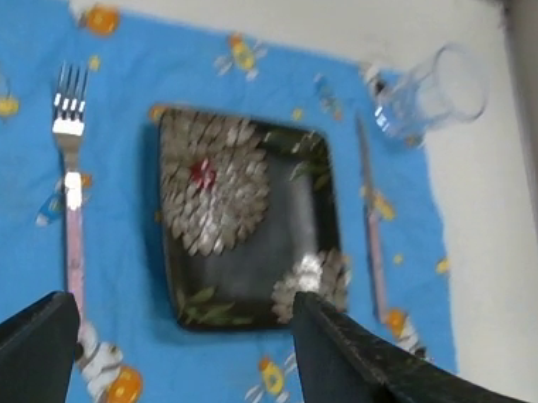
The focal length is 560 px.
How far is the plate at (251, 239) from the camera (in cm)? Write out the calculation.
Actual size ≈ 19.2 cm
Edges: (249, 117), (259, 328)
Size in the image = sqrt((259 - 249)^2 + (328 - 117)^2) = 211 px
Distance = focal length * actual size / size in the image = 560 * 19.2 / 211 = 51.0 cm
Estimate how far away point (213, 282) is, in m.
0.477
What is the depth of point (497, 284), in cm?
69.9
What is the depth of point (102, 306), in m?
0.433
